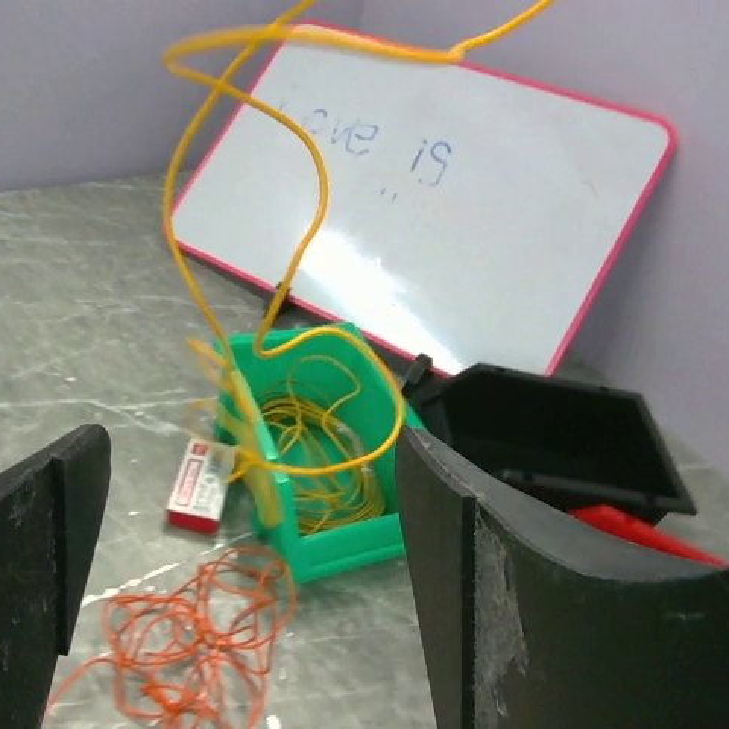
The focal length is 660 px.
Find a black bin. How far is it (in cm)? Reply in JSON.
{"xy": [561, 436], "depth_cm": 56.8}
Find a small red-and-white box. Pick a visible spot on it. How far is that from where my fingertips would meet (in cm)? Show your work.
Where the fingertips would meet: pixel (250, 444), depth ≈ 14.9 cm
Small red-and-white box: pixel (195, 508), depth ≈ 45.8 cm
Ahead = object depth − fingertip depth = 45.8 − 14.9 = 30.9 cm
Right of the fingertips ≈ -5.1 cm
Down from the fingertips ≈ 8.3 cm
Total distance = √(ahead² + right² + down²) = √(30.9² + (-5.1)² + 8.3²) = 32.4 cm
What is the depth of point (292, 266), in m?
0.627
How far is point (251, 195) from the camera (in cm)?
69.0
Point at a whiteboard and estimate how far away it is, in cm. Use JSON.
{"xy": [494, 173], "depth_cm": 61.9}
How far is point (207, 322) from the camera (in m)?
0.635
